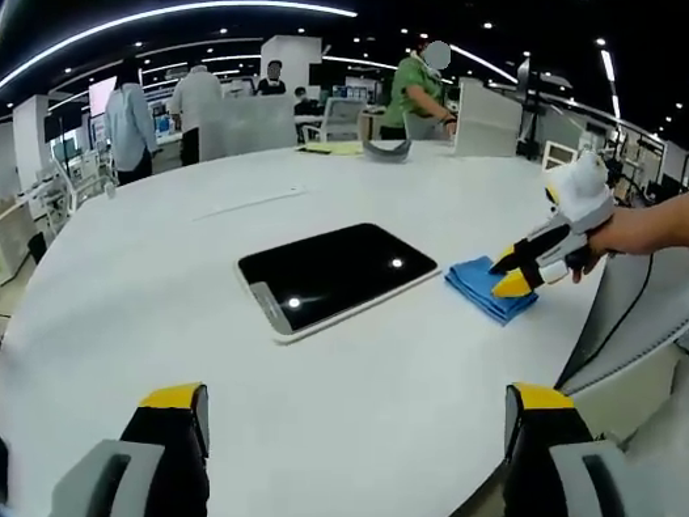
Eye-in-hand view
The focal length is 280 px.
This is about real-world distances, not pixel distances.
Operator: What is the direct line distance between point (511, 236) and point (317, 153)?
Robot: 758 millimetres
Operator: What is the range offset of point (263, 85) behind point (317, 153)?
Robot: 2638 millimetres
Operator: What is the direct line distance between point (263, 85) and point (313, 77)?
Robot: 790 millimetres
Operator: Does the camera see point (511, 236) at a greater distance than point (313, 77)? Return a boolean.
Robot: False
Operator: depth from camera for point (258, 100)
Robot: 1096 millimetres
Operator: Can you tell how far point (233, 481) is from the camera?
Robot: 138 millimetres
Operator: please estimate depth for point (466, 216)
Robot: 533 millimetres
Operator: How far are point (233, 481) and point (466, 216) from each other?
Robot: 571 millimetres
